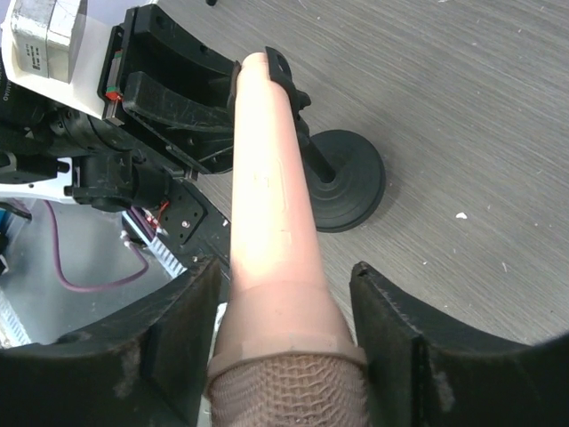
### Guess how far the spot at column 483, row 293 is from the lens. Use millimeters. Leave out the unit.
385

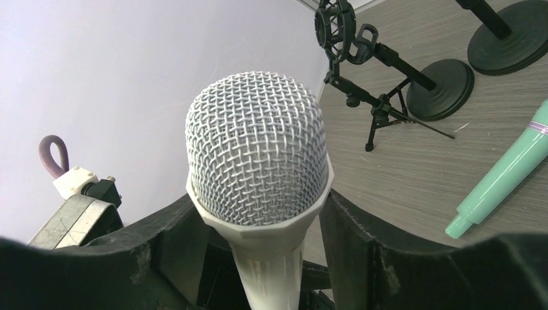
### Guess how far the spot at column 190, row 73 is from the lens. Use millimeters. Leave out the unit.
734

